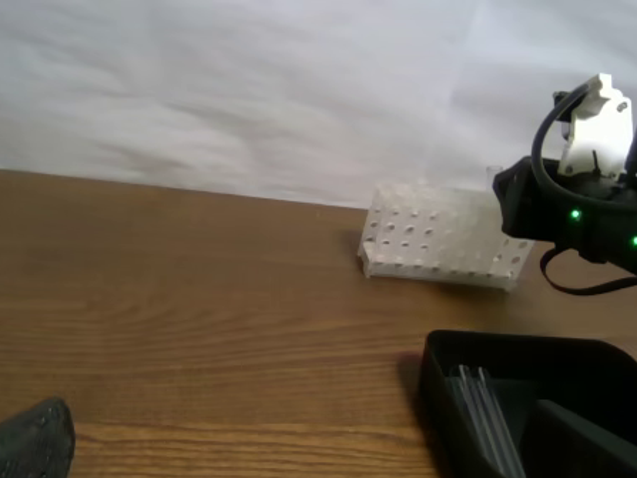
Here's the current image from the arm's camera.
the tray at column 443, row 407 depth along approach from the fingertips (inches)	6.9
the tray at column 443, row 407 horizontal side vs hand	right
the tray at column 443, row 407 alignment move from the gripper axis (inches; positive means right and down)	[3.7, 6.4]
